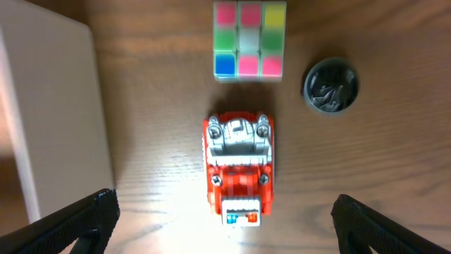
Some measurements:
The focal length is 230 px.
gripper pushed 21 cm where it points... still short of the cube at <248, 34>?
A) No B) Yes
A
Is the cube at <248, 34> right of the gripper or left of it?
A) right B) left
A
